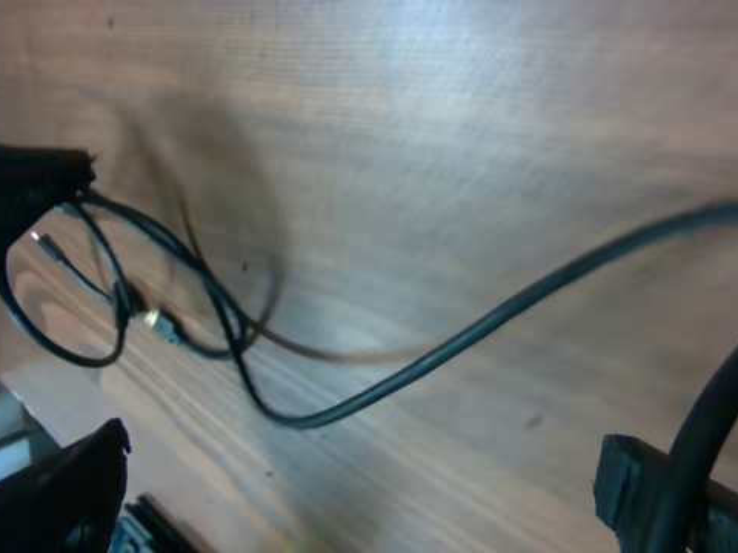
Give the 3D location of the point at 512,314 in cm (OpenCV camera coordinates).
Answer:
(5.4, 1.4, 18.9)

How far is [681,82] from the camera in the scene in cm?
14.2

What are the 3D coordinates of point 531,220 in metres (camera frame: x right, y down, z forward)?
(0.058, -0.020, 0.177)

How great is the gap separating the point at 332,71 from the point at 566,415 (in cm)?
17.1

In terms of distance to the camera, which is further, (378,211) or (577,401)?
(378,211)

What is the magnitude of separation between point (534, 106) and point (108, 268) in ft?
1.158

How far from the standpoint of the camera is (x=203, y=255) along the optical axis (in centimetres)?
31.0

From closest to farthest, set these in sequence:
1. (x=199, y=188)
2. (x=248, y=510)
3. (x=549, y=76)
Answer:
(x=549, y=76) → (x=199, y=188) → (x=248, y=510)

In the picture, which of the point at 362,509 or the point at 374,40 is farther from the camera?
the point at 362,509

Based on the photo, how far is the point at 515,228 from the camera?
182mm

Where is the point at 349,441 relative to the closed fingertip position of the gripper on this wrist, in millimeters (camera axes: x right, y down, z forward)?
(-10, 52, 167)

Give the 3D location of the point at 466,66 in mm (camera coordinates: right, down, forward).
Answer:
(35, -76, 180)

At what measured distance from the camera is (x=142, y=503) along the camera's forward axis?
1.473 ft

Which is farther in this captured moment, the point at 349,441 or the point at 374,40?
the point at 349,441

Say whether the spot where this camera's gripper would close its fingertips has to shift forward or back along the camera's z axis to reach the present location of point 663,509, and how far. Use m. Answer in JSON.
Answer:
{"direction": "back", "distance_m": 0.018}

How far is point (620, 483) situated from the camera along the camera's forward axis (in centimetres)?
8.9

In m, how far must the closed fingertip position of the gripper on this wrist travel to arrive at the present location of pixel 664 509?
0.050

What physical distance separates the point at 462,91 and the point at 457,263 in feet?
0.214

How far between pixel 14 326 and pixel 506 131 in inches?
25.16

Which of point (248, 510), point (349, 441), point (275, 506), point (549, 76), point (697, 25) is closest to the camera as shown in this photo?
point (697, 25)

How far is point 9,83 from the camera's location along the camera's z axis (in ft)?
1.466

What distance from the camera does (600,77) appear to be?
0.155 m

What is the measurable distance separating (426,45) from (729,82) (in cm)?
10.0

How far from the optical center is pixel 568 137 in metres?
0.164

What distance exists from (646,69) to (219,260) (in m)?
0.236

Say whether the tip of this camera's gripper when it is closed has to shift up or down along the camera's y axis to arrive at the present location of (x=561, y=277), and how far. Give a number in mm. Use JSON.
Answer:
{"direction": "up", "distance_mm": 34}

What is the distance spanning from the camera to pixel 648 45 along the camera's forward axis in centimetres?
14.5
